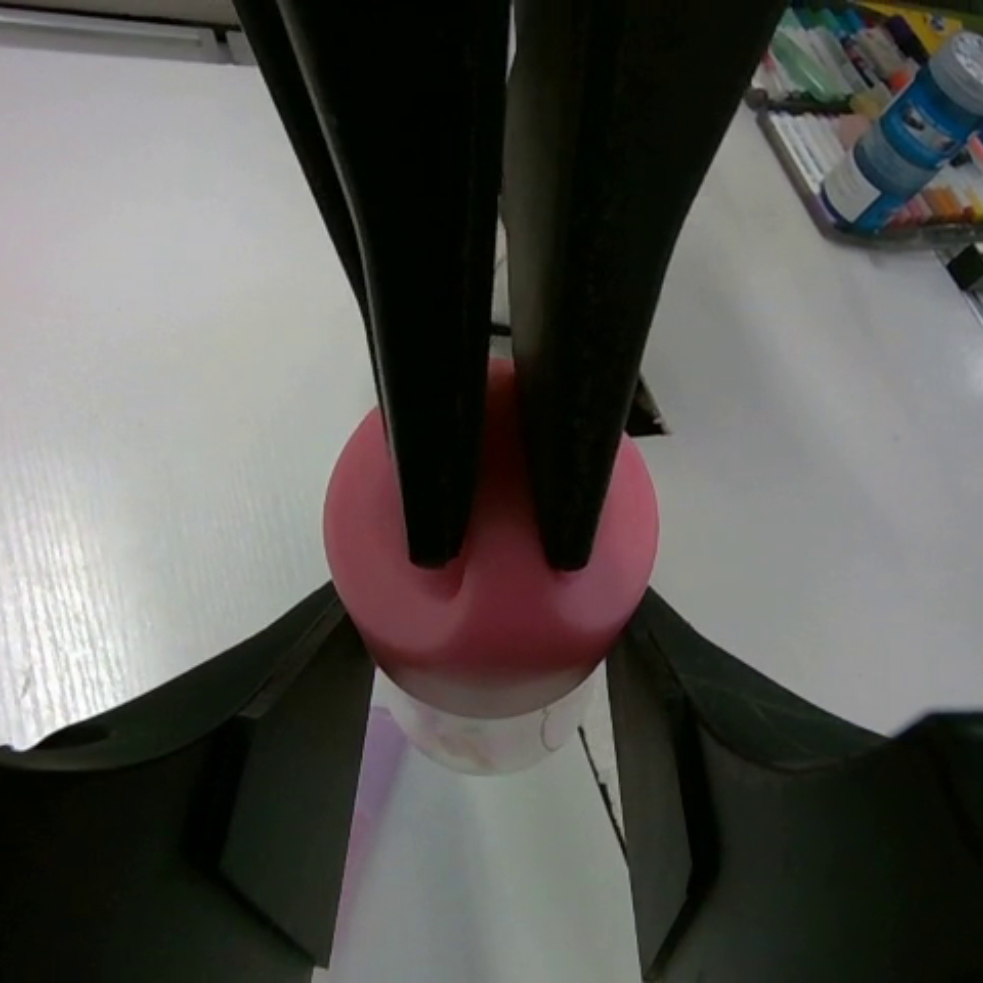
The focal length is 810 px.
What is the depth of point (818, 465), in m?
0.55
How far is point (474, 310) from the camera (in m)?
0.07
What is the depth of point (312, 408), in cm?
43.2
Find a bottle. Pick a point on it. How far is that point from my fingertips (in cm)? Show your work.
Where the fingertips would meet: pixel (485, 592), depth ≈ 14.9 cm
Bottle: pixel (967, 82), depth ≈ 56.3 cm
Forward = object depth - fingertip depth = 56.3 - 14.9 = 41.4 cm
Right of the fingertips ≈ 32.2 cm
Down from the fingertips ≈ -30.9 cm
Distance = √(forward² + right² + down²) = √(41.4² + 32.2² + (-30.9)²) = 60.9 cm
